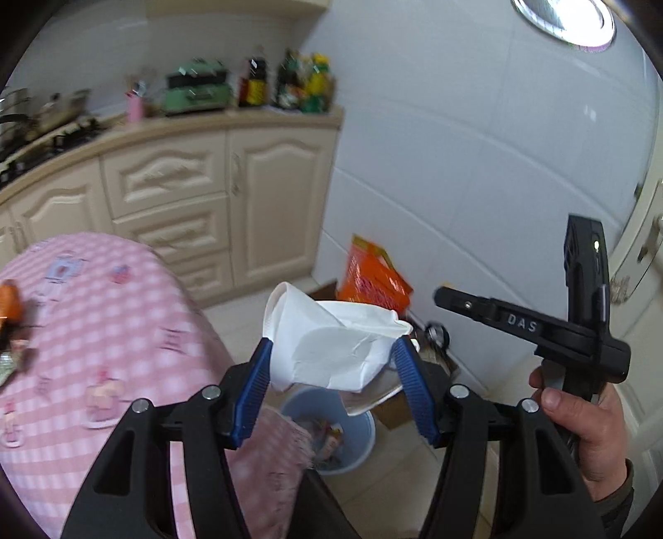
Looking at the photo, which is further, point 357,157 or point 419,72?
point 357,157

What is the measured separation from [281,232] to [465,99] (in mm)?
814

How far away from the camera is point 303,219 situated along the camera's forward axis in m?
1.032

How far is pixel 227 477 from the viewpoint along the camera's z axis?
0.042m

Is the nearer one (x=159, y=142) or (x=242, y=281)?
(x=159, y=142)

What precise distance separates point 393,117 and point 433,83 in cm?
17.4

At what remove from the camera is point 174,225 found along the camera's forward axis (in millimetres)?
705

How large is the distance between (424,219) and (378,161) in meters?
0.243

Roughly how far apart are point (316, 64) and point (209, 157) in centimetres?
49.7

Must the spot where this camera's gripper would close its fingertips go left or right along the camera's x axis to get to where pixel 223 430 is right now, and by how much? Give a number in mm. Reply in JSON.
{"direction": "left", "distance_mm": 31}

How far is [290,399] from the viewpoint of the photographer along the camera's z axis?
570 millimetres

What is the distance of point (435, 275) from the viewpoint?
0.704 metres

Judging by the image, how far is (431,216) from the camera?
0.658 m

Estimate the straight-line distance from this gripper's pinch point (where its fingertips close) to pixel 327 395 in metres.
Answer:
0.588

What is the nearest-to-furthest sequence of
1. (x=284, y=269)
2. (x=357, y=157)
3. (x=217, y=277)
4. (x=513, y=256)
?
1. (x=513, y=256)
2. (x=357, y=157)
3. (x=217, y=277)
4. (x=284, y=269)

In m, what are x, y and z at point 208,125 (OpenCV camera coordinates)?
(-0.363, -0.437, 0.574)

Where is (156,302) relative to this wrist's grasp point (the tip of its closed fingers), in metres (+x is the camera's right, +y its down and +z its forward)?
(-0.160, -0.013, 0.059)

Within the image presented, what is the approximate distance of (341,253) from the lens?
3.451 ft

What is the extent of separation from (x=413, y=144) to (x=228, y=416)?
0.744 m

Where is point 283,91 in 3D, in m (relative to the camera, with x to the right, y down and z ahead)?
(-0.192, -0.700, 0.757)

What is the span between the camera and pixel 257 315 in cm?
107.4

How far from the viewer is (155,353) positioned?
0.154m

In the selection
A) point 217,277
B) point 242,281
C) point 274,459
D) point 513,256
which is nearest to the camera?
point 274,459

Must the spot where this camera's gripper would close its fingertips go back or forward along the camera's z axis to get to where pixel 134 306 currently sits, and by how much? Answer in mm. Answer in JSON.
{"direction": "forward", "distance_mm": 49}

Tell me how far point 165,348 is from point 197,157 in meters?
0.675

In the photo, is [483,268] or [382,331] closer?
[382,331]

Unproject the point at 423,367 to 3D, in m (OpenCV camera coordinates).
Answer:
(0.034, 0.034, 0.088)
